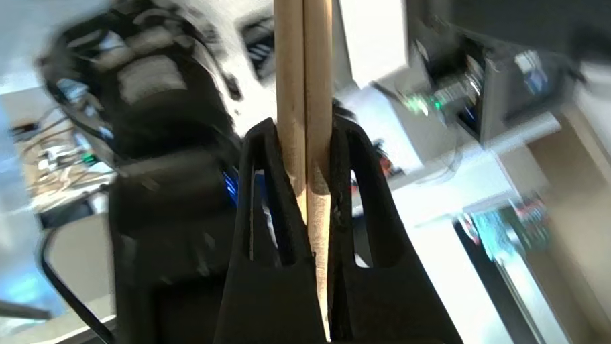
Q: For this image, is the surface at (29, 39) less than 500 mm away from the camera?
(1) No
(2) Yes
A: (1) No
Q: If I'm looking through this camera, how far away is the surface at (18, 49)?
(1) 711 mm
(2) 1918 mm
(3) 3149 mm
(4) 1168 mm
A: (4) 1168 mm
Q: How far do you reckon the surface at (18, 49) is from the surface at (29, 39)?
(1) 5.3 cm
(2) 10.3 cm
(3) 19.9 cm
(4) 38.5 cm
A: (1) 5.3 cm
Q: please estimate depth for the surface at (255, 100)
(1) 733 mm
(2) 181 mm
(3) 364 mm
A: (3) 364 mm
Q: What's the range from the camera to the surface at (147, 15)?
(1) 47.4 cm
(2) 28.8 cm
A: (2) 28.8 cm
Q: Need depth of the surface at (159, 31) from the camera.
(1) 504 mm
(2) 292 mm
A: (2) 292 mm
